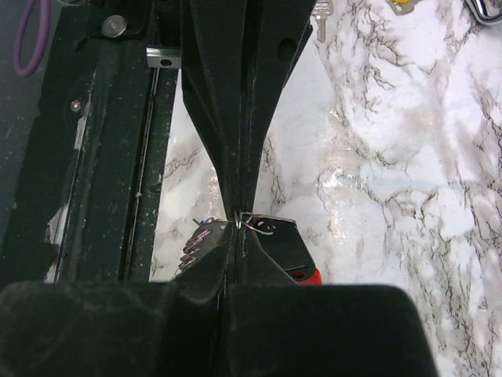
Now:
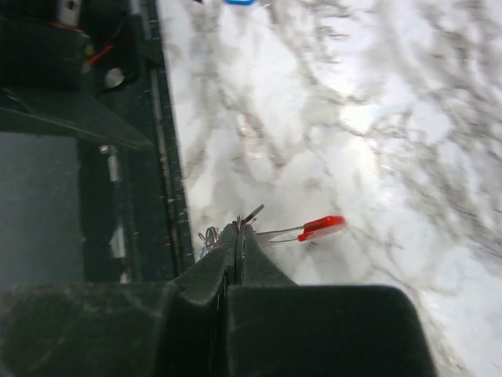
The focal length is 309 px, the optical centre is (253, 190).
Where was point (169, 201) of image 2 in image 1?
[136, 195]
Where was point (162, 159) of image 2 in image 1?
[144, 143]
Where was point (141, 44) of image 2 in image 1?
[160, 0]
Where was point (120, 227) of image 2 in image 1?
[66, 206]
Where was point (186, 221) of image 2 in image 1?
[151, 225]
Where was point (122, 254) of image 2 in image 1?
[59, 241]
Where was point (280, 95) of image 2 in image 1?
[303, 123]
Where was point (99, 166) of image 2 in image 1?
[65, 124]
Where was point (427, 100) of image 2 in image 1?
[456, 188]
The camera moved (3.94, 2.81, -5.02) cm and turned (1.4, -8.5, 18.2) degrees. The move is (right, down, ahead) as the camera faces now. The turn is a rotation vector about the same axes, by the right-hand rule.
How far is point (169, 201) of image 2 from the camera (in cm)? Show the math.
Same point in image 1: (136, 195)
Lens distortion: small
Corrected for the turn = (136, 195) rotated by (-1.4, 8.5, -18.2) degrees = (193, 230)
Parallax in y = 230 - 201 = 29 px
Pixels from centre = 230 - 190 = 40 px
Depth = (focal length * move down - pixels from centre * move ahead) / parallax = (309 * 2.81 - 40 * (-5.02)) / 29 = (868.29 - (-200.8)) / 29 = 1069.09 / 29 = 36.9 cm
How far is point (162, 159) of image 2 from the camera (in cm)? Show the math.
Same point in image 1: (144, 143)
Lens distortion: small
Corrected for the turn = (144, 143) rotated by (-1.4, 8.5, -18.2) degrees = (185, 180)
Parallax in x = 185 - 162 = 23 px
Pixels from centre = 185 - 253 = -68 px
Depth = (focal length * move right - pixels from centre * move ahead) / parallax = (309 * 3.94 - (-68) * (-5.02)) / 23 = (1217.46 - 341.36) / 23 = 876.1 / 23 = 38.1 cm
